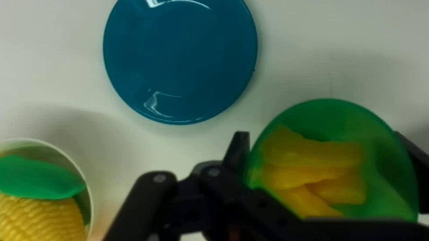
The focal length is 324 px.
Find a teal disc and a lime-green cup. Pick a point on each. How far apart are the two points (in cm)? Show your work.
Teal disc: at (179, 45), depth ≈ 20.7 cm
Lime-green cup: at (330, 113), depth ≈ 15.1 cm
Offset in the image plane ≈ 9.2 cm
Depth offset = 20.7 - 15.1 = 5.6 cm
Straight-line distance = sqrt(offset in the image plane^2 + depth offset^2) = sqrt(9.2^2 + 5.6^2) = 10.8 cm
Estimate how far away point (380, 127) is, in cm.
14.4
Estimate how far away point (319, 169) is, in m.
0.157
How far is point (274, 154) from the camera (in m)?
0.155
